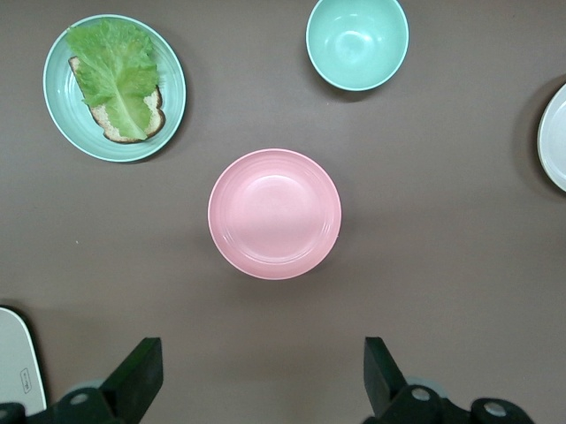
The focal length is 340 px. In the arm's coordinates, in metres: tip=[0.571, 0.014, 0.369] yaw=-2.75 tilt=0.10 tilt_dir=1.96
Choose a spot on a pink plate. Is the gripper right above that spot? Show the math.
Pink plate: pixel (274, 205)
Spot straight below the gripper: (279, 211)
Offset right in the image ≈ -0.007 m
Offset up in the image ≈ 0.009 m
Image right, in the arm's axes = (cos(yaw), sin(yaw)) = (cos(-2.75), sin(-2.75)) = (-0.924, -0.382)
Image up, in the arm's axes = (-sin(yaw), cos(yaw)) = (0.382, -0.924)
Move = offset right × image right + offset up × image up = -0.007 × (-0.924, -0.382) + 0.009 × (0.382, -0.924) = (0.010, -0.006) m
Goal = tip + move = (0.571, 0.014) + (0.010, -0.006) = (0.581, 0.008) m
Distance to move = √(0.010² + (-0.006)²) = 0.012 m
Lined up (within 0.02 m)? 0.012 < 0.02, so yes
